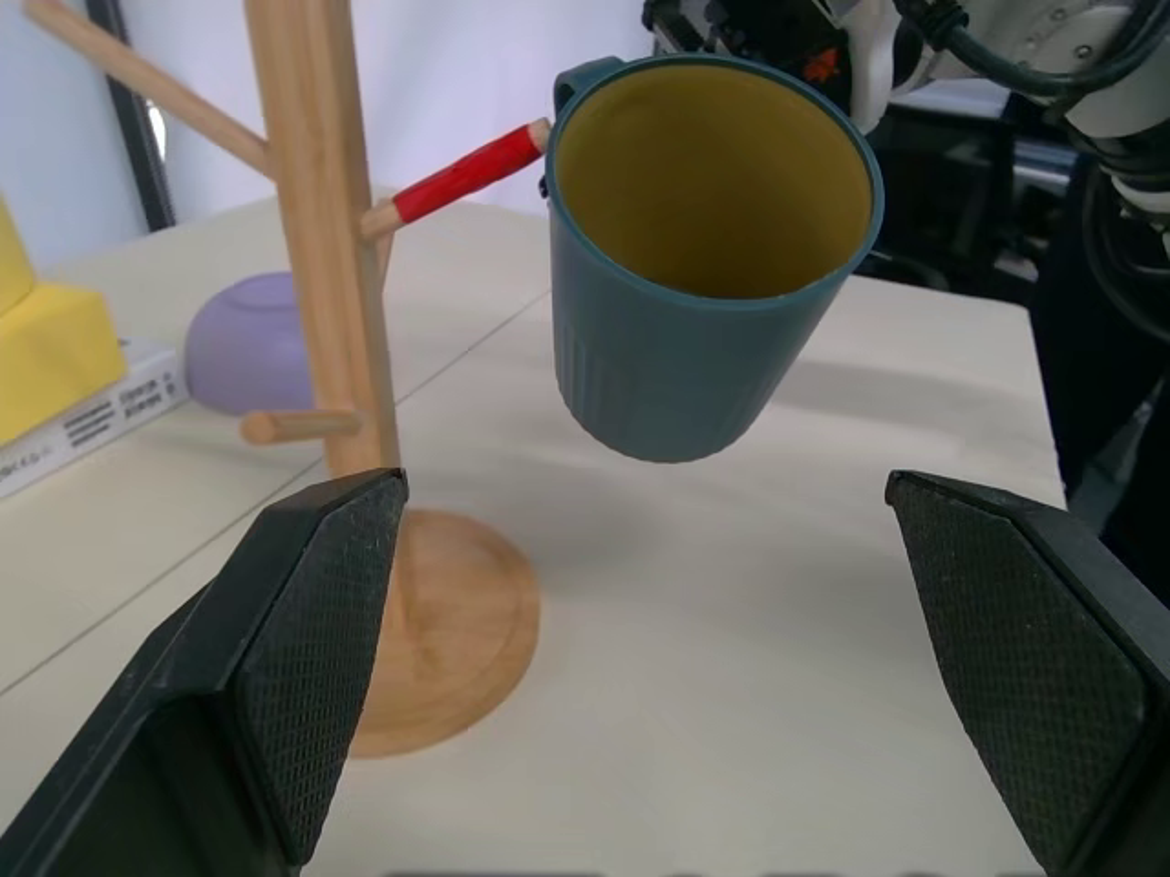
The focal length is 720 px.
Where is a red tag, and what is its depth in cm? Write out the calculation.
Location: (459, 174)
Endpoints: (395, 211), (534, 141)
Apparent size = sqrt((534 - 395)^2 + (211 - 141)^2) = 156 px
True size ≈ 4.4 cm
Depth = focal length * true size / apparent size = 720 * 4.4 / 156 = 20.3 cm
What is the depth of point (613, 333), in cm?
18.2
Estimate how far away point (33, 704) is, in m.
0.27
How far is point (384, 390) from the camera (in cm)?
23.9
